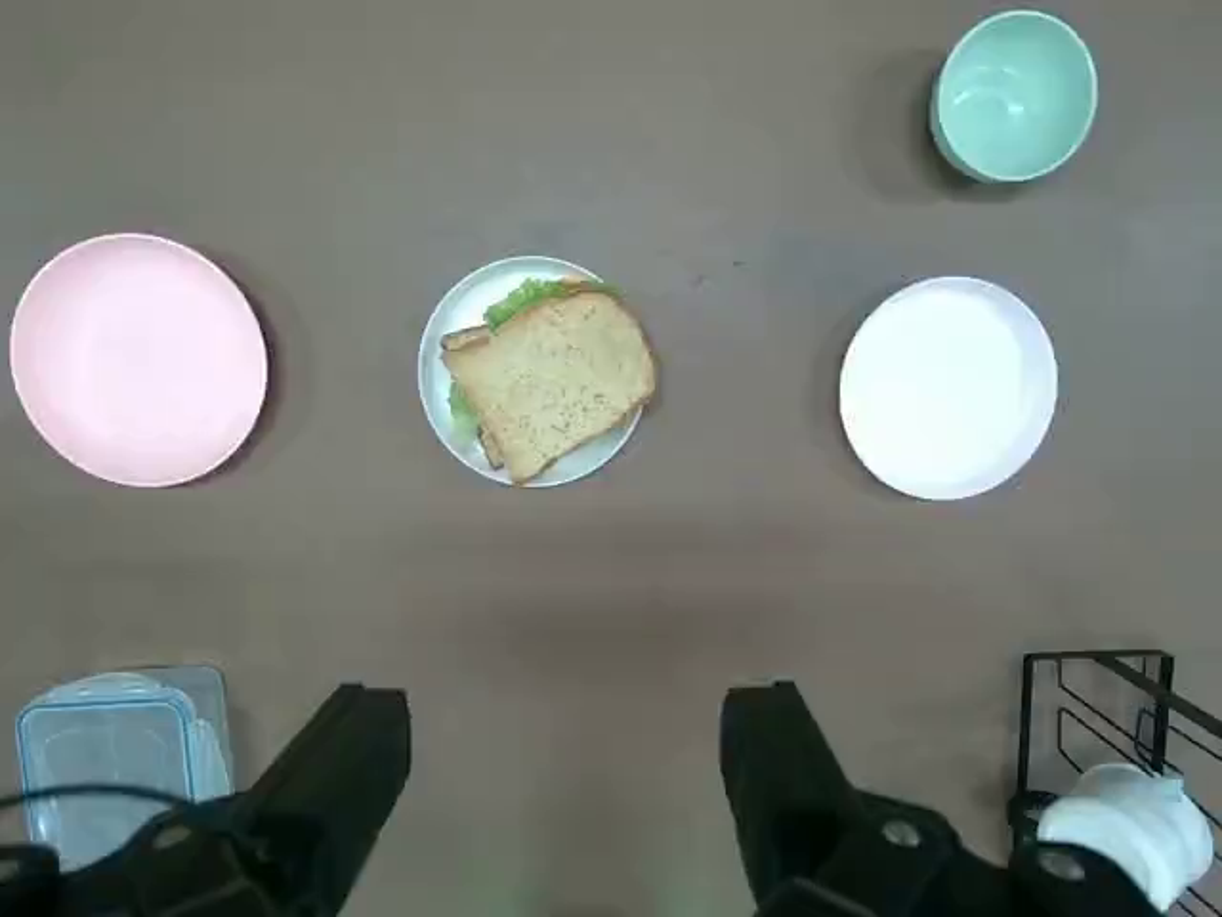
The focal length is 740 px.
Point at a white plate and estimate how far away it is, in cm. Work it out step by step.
Pixel: (949, 388)
Endpoints: (948, 277), (948, 499)
Size in the image = 499 - 277 = 222 px
True size ≈ 18.5 cm
Depth = focal length · true size / size in the image = 740 · 18.5 / 222 = 61.7 cm
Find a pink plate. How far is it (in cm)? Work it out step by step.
Pixel: (140, 356)
Endpoints: (139, 234), (139, 486)
Size in the image = 486 - 234 = 252 px
True size ≈ 19.8 cm
Depth = focal length · true size / size in the image = 740 · 19.8 / 252 = 58.1 cm
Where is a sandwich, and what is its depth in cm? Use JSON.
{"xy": [548, 379], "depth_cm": 55.1}
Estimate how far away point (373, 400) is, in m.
0.615
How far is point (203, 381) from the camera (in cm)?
60.2
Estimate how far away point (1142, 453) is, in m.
0.639
